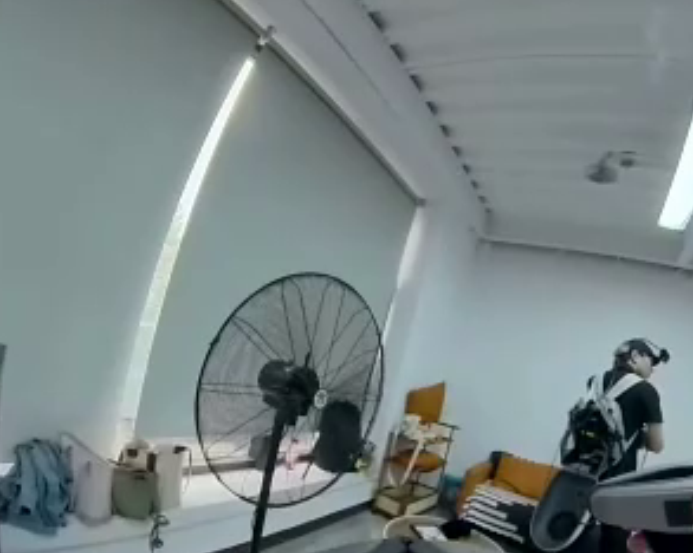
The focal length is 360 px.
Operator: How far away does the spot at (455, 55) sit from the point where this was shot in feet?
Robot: 6.1 ft.
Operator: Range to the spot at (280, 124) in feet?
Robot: 6.1 ft.
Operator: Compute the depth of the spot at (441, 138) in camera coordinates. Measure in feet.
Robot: 8.4 ft.
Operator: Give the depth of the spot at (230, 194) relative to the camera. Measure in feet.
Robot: 5.5 ft.
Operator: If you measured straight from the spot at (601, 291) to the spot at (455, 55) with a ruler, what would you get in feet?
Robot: 7.9 ft.
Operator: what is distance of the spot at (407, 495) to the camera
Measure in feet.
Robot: 8.6 ft.
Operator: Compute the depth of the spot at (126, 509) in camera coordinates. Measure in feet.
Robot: 3.5 ft.
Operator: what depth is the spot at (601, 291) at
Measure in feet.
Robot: 9.3 ft.
